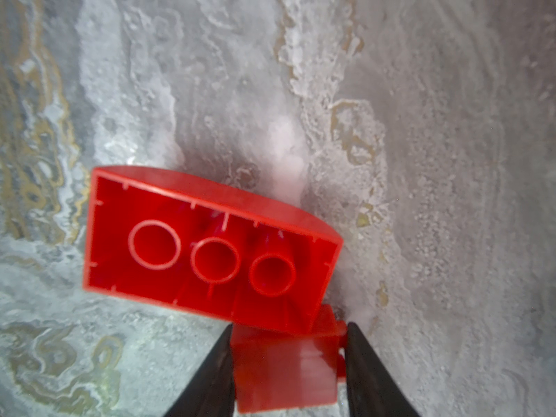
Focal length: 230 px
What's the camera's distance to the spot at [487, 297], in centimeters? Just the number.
9.7
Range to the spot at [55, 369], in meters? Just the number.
0.103
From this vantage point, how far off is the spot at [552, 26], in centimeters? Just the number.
6.8
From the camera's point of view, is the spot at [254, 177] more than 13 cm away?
no
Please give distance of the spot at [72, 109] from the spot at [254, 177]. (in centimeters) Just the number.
5.8
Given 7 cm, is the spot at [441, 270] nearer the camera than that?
no
